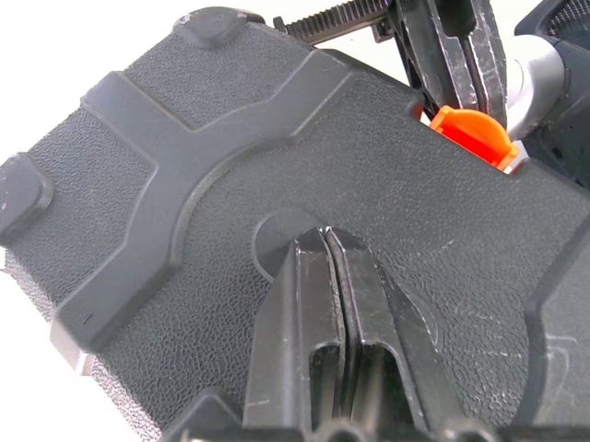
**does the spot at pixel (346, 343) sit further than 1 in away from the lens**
yes

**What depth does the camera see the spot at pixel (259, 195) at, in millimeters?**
111

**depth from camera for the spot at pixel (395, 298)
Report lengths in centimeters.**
7.0

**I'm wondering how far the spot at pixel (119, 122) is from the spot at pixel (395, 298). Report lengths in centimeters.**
10.5

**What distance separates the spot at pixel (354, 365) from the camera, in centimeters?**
6.2

